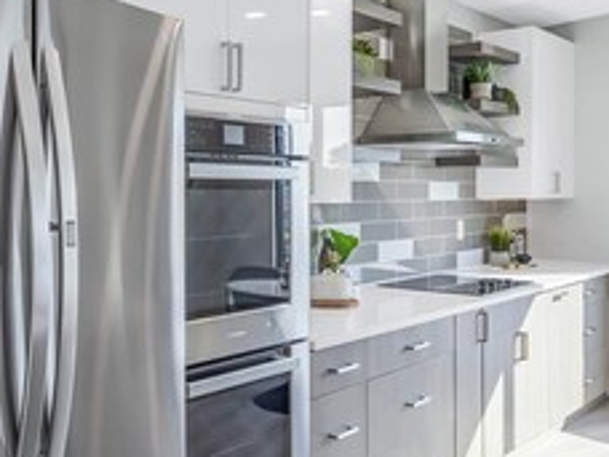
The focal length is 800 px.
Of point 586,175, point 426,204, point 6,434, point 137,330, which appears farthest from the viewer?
point 586,175

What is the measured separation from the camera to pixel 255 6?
2.38 m

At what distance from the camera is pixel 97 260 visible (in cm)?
152

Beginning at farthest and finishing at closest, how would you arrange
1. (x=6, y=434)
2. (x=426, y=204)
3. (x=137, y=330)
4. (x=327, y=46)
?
(x=426, y=204)
(x=327, y=46)
(x=137, y=330)
(x=6, y=434)

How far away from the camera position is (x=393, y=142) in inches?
151

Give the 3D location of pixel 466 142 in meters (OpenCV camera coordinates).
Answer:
(0.71, -0.40, 4.05)

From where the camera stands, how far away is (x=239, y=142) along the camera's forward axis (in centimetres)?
219

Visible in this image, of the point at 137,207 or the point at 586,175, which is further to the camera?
the point at 586,175

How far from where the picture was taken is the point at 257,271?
2.31m

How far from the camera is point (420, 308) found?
135 inches

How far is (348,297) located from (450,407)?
0.62 meters

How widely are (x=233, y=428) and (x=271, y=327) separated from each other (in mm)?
307

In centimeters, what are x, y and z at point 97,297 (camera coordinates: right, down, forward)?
(-41, 14, 152)

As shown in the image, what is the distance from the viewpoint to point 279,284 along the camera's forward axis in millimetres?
2383

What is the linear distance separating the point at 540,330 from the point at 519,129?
1.34 metres

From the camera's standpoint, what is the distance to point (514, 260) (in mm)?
5396

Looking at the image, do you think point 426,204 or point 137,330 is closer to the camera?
point 137,330

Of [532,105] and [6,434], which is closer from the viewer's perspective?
[6,434]

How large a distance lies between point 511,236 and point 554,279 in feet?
2.74

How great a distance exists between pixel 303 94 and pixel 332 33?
2.33 ft

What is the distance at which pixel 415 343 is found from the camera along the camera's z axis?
10.7ft

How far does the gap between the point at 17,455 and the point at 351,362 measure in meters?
1.64

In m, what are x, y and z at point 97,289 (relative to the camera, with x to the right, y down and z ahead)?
(-0.41, 0.12, 1.52)
